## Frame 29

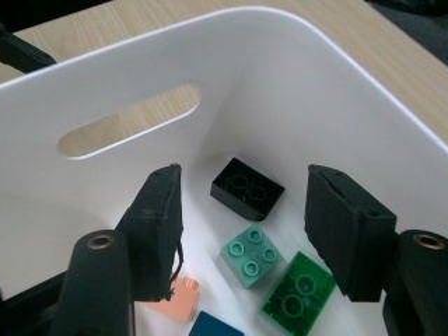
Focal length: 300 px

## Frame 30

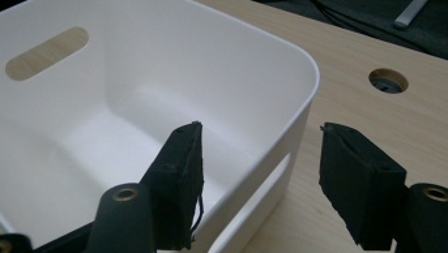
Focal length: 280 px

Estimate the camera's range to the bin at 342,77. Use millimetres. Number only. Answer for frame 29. 133
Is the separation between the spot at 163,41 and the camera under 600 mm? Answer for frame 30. Yes
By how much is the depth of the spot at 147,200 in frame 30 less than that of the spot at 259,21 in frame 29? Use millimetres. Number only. 80
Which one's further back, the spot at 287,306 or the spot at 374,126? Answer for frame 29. spot at 287,306
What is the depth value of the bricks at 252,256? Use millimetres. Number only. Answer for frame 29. 207
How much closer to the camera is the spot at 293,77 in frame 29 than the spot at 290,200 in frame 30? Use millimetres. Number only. 122
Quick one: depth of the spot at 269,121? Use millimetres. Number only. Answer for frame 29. 191
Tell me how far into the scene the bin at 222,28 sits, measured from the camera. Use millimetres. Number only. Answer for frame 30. 243
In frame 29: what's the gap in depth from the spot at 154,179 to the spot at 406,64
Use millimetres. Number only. 243
